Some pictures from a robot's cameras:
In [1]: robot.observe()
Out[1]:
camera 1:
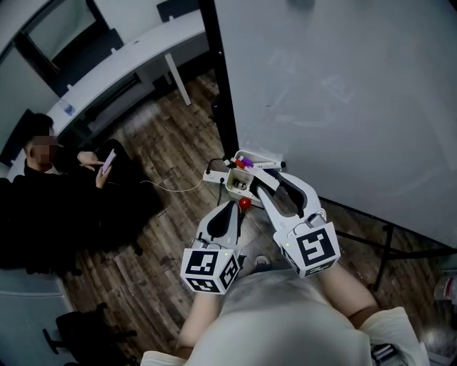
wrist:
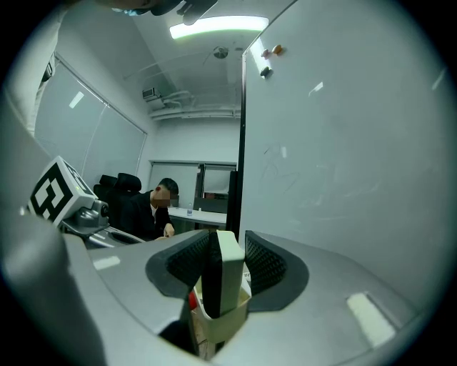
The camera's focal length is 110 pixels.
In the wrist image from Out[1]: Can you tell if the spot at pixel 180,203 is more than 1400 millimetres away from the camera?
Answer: yep
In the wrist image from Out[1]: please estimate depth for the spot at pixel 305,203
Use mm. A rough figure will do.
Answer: 106 millimetres
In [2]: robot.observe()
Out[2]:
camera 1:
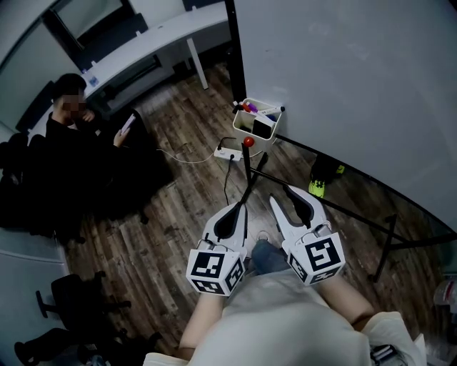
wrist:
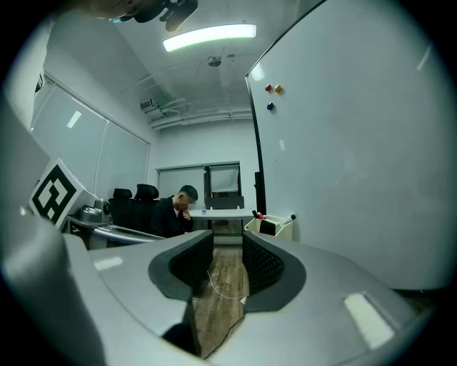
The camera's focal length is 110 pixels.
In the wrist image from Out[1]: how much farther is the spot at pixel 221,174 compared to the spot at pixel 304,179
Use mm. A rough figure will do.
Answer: 2264 millimetres
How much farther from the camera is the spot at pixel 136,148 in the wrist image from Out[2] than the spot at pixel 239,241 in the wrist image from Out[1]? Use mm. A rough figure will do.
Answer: 1691 millimetres
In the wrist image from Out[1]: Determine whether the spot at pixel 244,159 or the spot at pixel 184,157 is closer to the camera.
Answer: the spot at pixel 244,159
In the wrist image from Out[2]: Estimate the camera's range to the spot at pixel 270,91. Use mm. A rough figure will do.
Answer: 340 millimetres
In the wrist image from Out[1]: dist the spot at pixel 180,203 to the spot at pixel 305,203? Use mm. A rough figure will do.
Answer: 2484 millimetres
